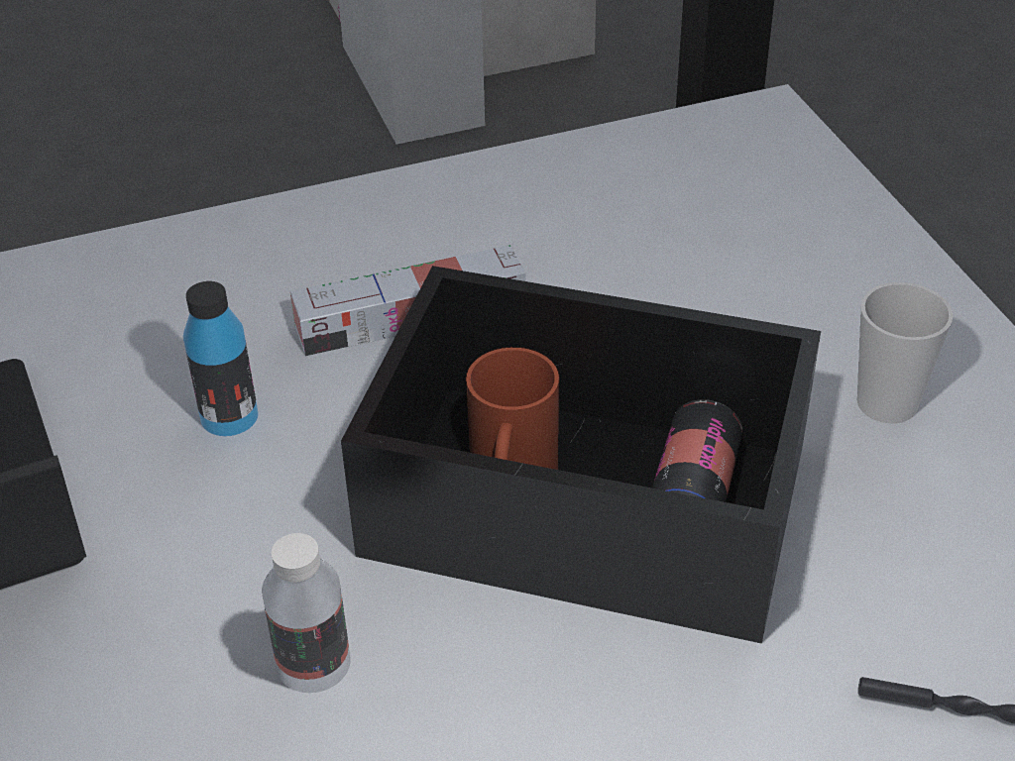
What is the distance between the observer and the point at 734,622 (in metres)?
1.04

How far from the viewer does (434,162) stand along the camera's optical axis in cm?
149.2

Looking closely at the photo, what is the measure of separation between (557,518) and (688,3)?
1837 millimetres

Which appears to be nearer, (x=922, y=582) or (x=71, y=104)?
(x=922, y=582)

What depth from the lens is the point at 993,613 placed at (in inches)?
42.05

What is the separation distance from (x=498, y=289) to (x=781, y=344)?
0.22 m

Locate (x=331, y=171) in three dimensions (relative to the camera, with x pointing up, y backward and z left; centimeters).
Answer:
(37.7, -274.2, 31.8)

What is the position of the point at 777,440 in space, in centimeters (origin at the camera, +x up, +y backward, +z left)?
(-4.7, -117.9, -21.0)

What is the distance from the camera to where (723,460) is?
3.585 ft

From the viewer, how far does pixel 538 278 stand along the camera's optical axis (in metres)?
1.35

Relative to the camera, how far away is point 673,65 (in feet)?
9.82

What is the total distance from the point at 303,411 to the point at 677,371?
0.30m

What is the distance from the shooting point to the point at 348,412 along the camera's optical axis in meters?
1.23

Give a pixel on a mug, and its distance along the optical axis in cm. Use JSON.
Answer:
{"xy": [517, 424], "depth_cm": 109.7}

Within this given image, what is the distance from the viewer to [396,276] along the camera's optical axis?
4.253 ft

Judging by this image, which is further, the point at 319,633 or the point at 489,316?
the point at 489,316

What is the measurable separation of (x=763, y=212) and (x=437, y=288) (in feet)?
1.33

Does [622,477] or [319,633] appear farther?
[622,477]
